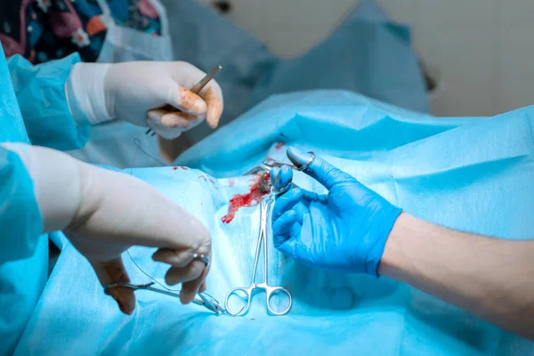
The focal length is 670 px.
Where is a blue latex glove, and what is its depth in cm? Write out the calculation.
Position in the image: (330, 219)
Edges: (271, 176), (383, 252)
Span in pixels = sqrt((383 - 271)^2 + (252 - 176)^2) = 135 px
True span: about 14.8 cm
Depth = focal length * true span / span in pixels = 670 * 14.8 / 135 = 73.5 cm
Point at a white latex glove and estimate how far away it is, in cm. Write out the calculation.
Position in the image: (115, 220)
Edges: (3, 145), (204, 277)
Span in pixels = sqrt((204 - 3)^2 + (277 - 145)^2) = 240 px
True span: about 21.4 cm
Depth = focal length * true span / span in pixels = 670 * 21.4 / 240 = 59.7 cm
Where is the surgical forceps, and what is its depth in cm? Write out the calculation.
Position in the image: (149, 287)
Edges: (107, 284), (223, 308)
Span in pixels = sqrt((223 - 107)^2 + (308 - 284)^2) = 118 px
True span: about 12.6 cm
Depth = focal length * true span / span in pixels = 670 * 12.6 / 118 = 71.5 cm
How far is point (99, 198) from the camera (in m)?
0.58
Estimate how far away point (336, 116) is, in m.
0.87
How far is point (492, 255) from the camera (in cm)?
64.2
